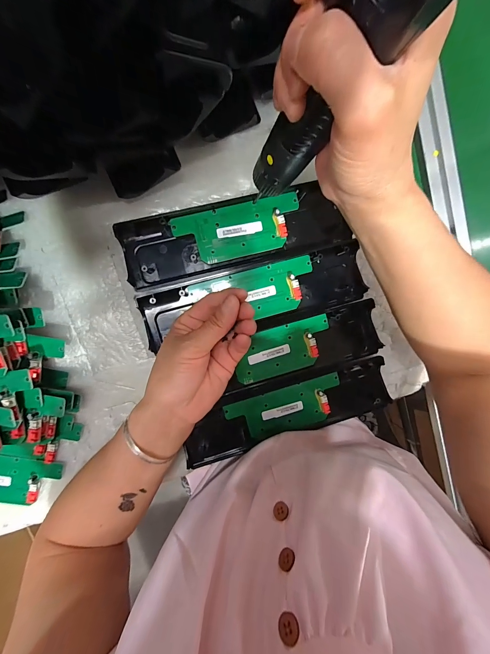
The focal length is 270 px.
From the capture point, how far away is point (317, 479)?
0.641 feet

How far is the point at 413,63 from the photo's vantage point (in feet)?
0.378

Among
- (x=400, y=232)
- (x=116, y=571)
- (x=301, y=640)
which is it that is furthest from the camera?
(x=116, y=571)

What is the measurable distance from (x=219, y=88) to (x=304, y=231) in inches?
5.94

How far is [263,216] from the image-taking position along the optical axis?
0.288m

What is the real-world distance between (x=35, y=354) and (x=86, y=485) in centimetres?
13.6

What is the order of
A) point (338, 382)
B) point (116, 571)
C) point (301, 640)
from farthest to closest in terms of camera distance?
point (338, 382) → point (116, 571) → point (301, 640)

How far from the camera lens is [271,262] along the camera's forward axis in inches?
11.67

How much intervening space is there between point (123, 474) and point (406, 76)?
0.322 meters

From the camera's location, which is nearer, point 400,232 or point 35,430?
point 400,232

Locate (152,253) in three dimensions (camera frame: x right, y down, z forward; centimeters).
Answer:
(-9.9, -7.9, 28.7)

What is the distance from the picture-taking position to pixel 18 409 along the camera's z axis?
24.7 centimetres

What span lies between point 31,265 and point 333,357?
1.152ft

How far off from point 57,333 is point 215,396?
187 mm

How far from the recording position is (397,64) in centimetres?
11.4

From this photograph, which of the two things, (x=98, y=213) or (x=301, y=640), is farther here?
(x=98, y=213)

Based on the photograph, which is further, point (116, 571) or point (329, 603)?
point (116, 571)

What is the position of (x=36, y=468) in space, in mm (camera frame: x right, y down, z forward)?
(-227, 155, 290)

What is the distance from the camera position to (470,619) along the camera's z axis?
124 mm

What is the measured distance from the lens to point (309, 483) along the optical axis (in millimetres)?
196

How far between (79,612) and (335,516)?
0.682 feet

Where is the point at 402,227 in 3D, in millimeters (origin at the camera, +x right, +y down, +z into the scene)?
(100, -64, 170)

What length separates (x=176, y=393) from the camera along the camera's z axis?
0.688 feet
